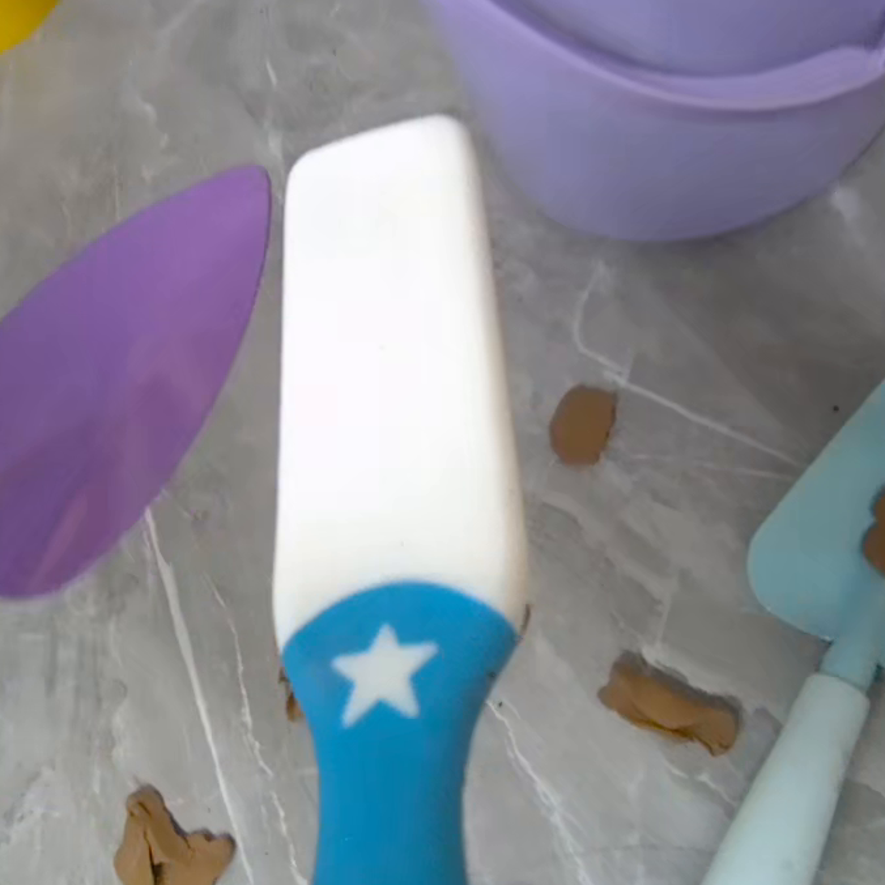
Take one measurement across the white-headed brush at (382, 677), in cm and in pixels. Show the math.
True size ≈ 2.4 cm
Opposite edges: (291, 677), (494, 678)
Apparent size = √((494 - 291)² + (678 - 677)²) = 203 px
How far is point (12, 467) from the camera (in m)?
0.188
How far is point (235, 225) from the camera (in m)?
0.191
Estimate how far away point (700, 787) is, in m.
0.266
